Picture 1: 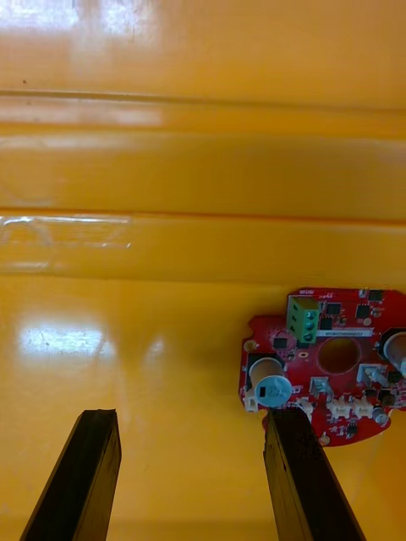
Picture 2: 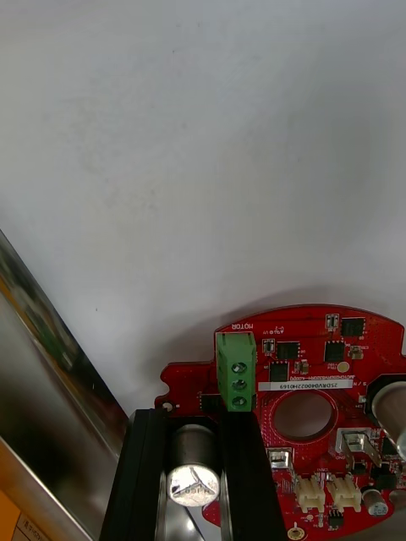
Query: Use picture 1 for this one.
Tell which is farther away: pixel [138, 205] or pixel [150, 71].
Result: pixel [150, 71]
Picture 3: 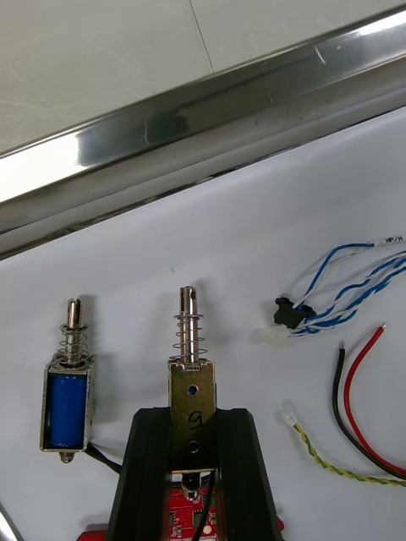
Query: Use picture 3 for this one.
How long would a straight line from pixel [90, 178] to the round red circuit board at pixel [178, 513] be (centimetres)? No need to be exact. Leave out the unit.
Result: 14
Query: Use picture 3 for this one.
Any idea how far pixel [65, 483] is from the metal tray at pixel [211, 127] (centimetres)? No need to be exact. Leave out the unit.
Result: 14
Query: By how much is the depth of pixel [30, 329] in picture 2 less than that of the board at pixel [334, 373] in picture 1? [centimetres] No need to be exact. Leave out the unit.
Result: 6
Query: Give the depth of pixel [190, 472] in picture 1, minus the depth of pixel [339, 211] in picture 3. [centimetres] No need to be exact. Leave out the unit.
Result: 9
